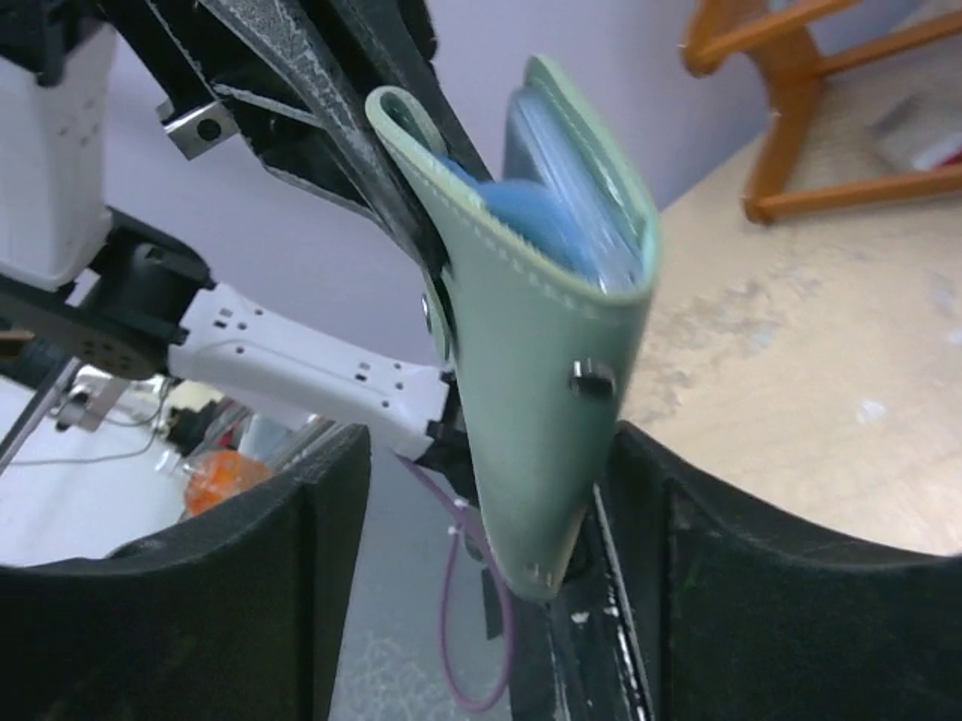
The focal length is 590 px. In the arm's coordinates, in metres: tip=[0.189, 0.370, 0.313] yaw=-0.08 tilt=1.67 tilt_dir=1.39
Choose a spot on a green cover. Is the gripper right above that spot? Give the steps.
Green cover: at (529, 319)
Spot straight below the gripper: (893, 711)
Error right in the picture ≈ 0.047 m, ignoring height (the point only appears left of the landing spot because of the viewpoint)
Error up in the picture ≈ -0.031 m, ignoring height (the point only appears above the landing spot because of the viewpoint)
Picture right, in the arm's axes = (cos(yaw), sin(yaw)) = (cos(-0.08), sin(-0.08)) = (0.997, -0.080)
Picture up, in the arm's axes = (-sin(yaw), cos(yaw)) = (0.080, 0.997)
Move = error right · picture right + error up · picture up = 0.047 · (0.997, -0.080) + (-0.031) · (0.080, 0.997) = (0.044, -0.035) m
Goal = tip + move = (0.189, 0.370) + (0.044, -0.035) = (0.233, 0.335) m
Length of the move = √(0.044² + (-0.035)²) = 0.056 m
Lined up (within 0.02 m)? 0.056 ≥ 0.02, so no
